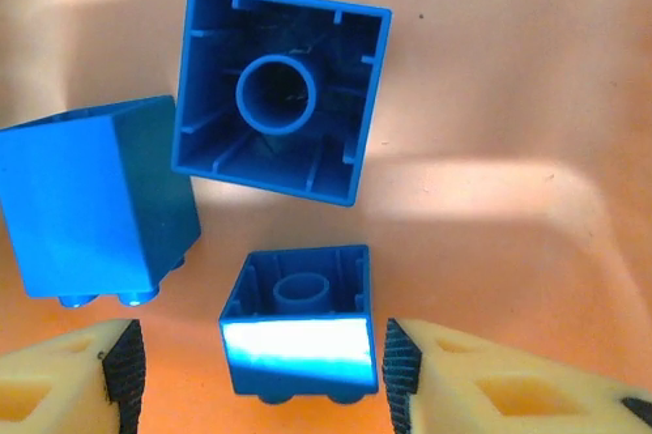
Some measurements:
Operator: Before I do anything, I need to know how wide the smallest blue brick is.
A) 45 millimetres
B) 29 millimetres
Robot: B
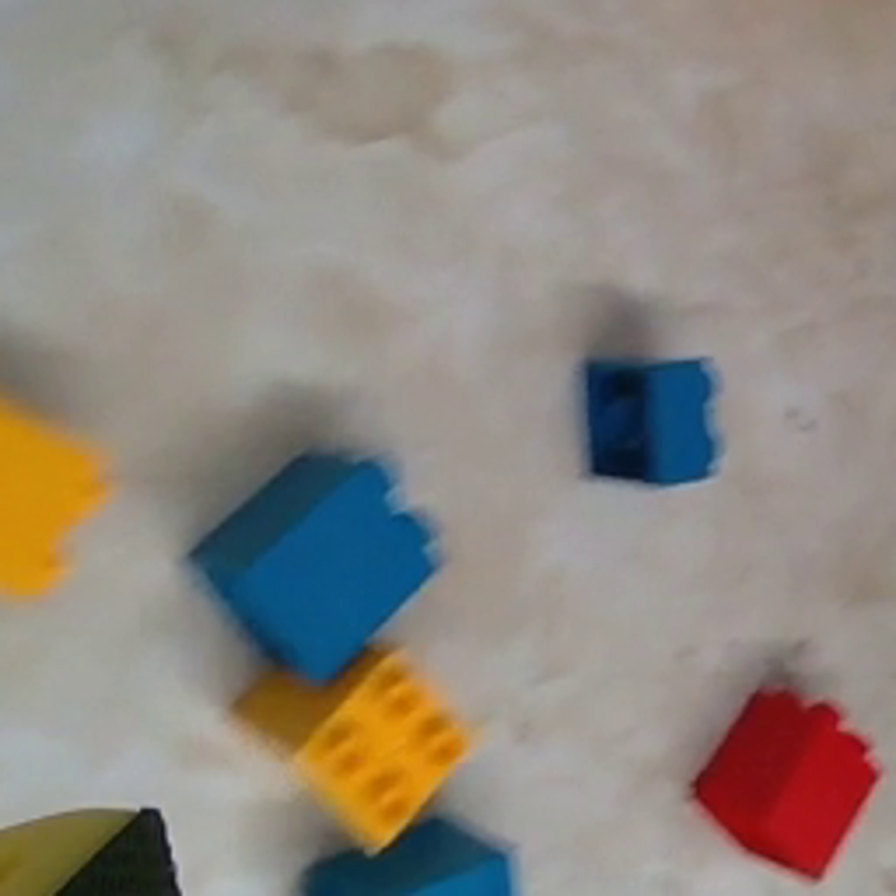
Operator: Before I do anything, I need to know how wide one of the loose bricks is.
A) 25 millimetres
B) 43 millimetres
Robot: B
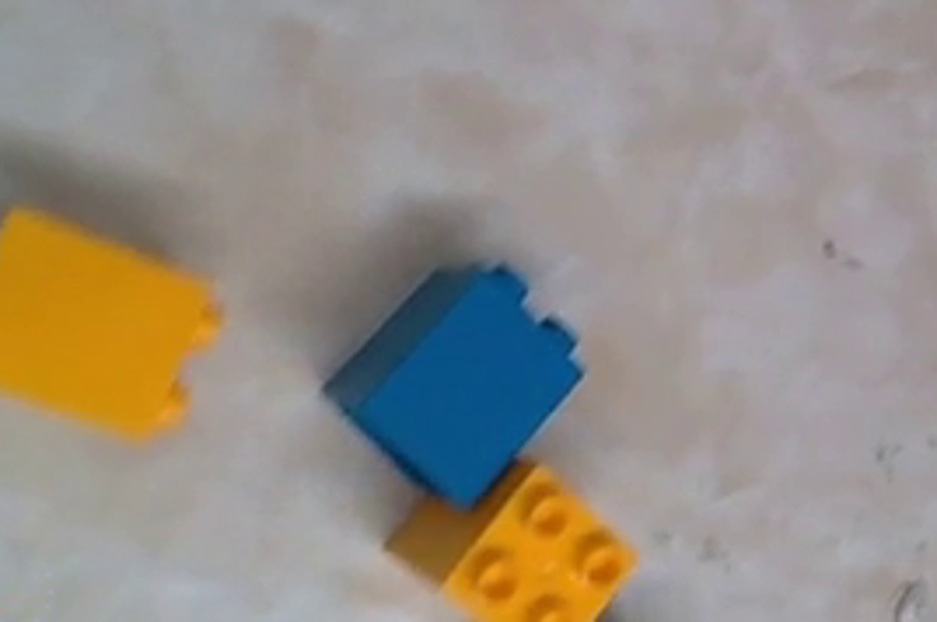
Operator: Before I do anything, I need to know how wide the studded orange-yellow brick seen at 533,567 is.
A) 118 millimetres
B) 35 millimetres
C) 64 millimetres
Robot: B
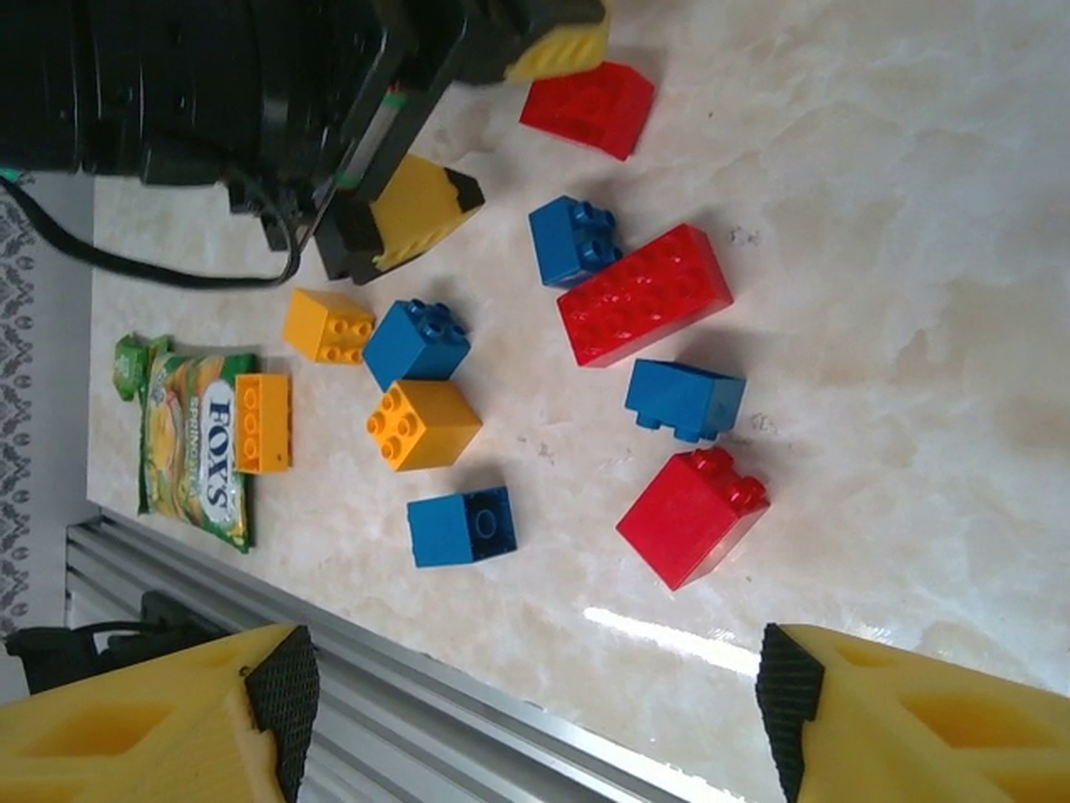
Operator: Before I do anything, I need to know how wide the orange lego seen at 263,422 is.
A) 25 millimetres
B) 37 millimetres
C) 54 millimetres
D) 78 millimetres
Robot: B
